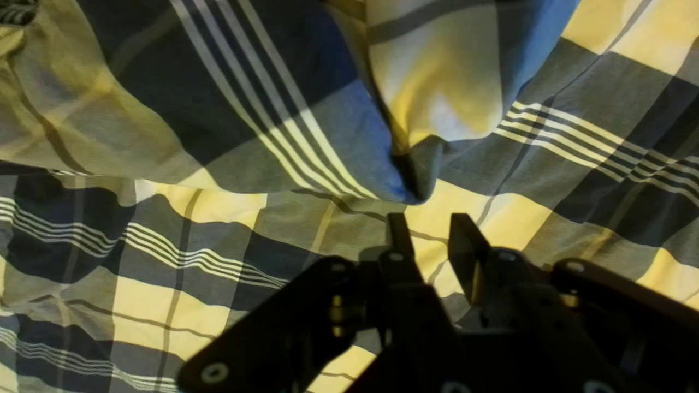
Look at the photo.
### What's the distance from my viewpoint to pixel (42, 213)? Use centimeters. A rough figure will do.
~47 centimeters.

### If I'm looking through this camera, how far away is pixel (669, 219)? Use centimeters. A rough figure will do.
~41 centimeters.

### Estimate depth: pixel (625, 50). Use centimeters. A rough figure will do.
~33 centimeters.

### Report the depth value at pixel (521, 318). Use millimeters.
~93 millimeters.

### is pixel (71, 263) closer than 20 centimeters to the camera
No.

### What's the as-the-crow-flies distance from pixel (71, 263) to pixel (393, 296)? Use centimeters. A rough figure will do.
~56 centimeters.

